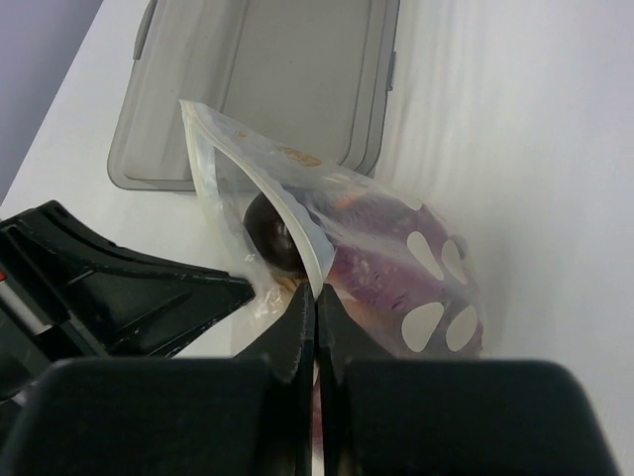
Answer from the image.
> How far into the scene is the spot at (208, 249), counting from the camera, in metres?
Around 0.458 m.
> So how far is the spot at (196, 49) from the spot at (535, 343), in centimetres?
Around 56.2 cm.
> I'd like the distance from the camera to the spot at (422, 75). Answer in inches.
Around 16.7 in.
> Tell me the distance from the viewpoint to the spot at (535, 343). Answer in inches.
Around 12.7 in.
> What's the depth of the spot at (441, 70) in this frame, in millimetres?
Around 419 mm.
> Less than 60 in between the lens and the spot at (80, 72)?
Yes.
